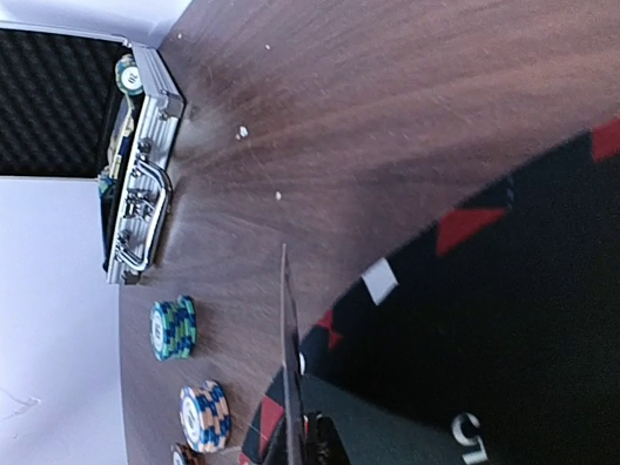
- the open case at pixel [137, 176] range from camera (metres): 0.31
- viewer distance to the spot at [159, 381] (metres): 0.32
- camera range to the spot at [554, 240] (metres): 0.08
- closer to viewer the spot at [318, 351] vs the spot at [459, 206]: spot at [459, 206]
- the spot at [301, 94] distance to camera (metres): 0.17
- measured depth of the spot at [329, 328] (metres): 0.14
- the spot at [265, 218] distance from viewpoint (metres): 0.18
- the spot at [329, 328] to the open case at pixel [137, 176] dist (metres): 0.24
